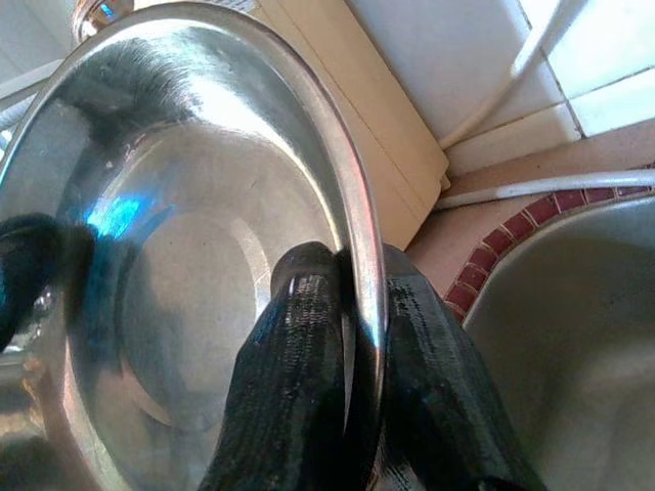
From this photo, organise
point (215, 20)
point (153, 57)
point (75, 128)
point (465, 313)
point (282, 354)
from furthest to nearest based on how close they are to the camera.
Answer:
point (465, 313) > point (75, 128) > point (153, 57) > point (215, 20) > point (282, 354)

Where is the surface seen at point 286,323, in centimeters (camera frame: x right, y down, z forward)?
(-0.6, 1.4, 6.4)

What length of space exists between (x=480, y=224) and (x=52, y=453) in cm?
31.4

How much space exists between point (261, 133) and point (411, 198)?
0.255 meters

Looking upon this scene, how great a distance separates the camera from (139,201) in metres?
0.162

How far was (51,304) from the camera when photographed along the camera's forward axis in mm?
162

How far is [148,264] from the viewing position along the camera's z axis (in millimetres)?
159

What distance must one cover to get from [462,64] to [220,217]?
1.027ft

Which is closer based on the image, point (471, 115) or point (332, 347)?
point (332, 347)

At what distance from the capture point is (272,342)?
0.205ft

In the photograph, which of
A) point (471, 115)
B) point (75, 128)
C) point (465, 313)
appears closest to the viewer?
point (75, 128)

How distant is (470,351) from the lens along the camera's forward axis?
61mm

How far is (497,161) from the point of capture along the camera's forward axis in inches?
15.83

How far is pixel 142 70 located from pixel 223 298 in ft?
0.260

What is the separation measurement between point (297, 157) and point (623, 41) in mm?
298

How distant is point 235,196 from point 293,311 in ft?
0.258

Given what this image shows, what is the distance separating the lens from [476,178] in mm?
410

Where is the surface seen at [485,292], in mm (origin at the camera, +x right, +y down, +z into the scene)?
(118, 40, 296)

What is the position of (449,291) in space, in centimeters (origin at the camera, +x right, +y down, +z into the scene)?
(9.2, 3.9, 29.7)

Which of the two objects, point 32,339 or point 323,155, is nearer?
point 323,155

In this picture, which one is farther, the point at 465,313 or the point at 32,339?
the point at 465,313

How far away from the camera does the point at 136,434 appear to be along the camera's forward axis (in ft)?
0.489

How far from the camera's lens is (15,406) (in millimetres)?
154
